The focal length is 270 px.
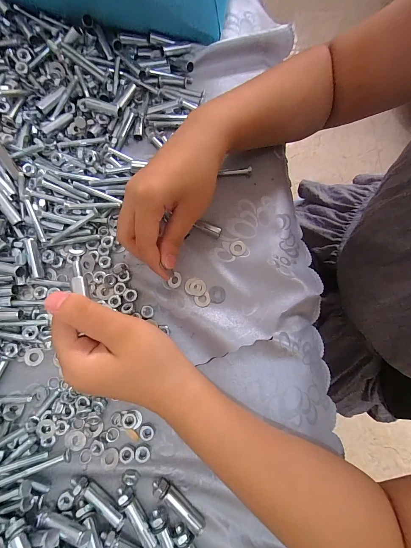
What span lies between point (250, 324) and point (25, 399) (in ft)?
0.73

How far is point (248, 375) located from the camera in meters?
0.26

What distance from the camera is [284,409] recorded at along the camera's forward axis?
0.827 feet

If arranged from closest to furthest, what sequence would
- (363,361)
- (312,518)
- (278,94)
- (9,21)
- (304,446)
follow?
(312,518)
(304,446)
(278,94)
(9,21)
(363,361)

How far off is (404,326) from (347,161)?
106.5 cm

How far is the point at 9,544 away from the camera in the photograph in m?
0.20

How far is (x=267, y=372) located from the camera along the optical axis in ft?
0.85

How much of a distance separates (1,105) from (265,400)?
409 millimetres

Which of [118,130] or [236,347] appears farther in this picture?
[118,130]

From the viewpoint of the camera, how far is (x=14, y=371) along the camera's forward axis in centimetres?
25.6

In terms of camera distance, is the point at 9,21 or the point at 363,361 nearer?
the point at 9,21

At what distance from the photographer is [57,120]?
0.30 m

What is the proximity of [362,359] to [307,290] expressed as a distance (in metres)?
0.21

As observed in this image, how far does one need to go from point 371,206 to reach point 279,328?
0.19m

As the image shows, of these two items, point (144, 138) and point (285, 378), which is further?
point (144, 138)

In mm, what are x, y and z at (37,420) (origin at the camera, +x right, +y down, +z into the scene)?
(-152, 132, 241)

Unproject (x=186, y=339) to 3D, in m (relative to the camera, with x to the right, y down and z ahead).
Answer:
(-0.019, 0.065, 0.263)

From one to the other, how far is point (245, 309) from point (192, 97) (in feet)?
0.85

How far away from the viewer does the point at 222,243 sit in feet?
0.94

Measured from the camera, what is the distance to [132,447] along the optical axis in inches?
9.54

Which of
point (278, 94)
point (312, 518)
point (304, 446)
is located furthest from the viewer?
point (278, 94)

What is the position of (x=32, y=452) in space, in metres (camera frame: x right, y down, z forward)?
(-0.151, 0.156, 0.234)

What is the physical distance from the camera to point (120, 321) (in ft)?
0.58
